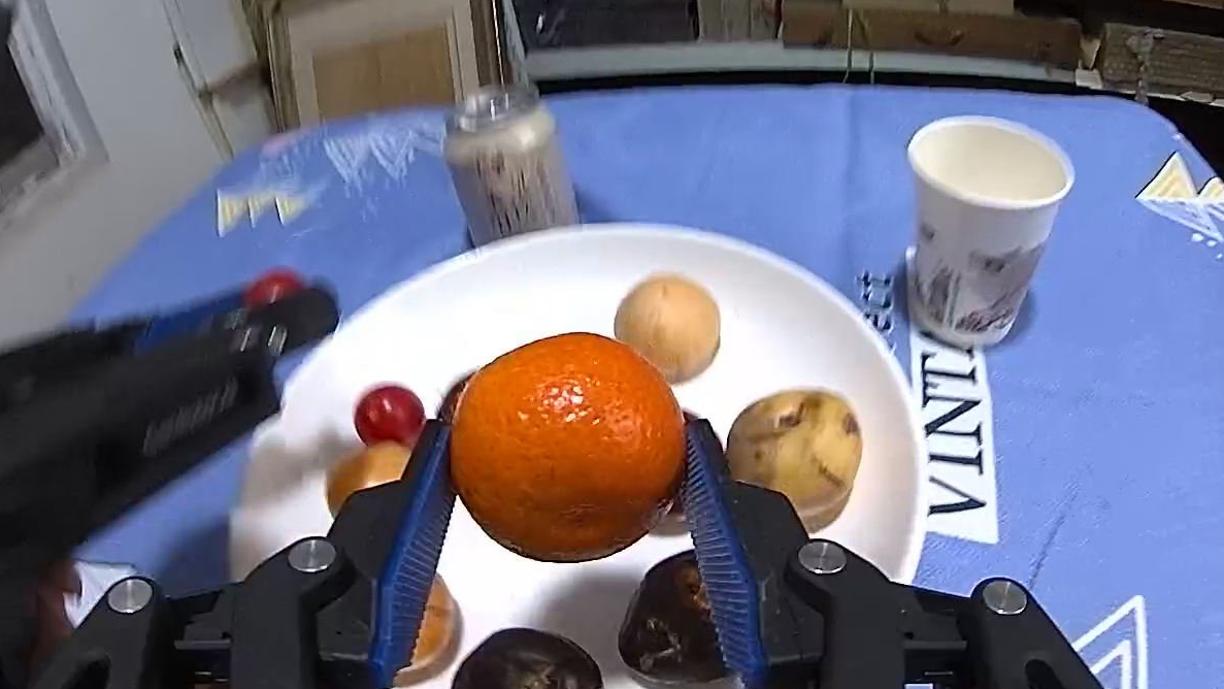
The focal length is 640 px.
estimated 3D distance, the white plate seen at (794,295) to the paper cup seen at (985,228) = 0.086 m
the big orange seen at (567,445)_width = 0.043 m
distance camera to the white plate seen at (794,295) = 0.257 m
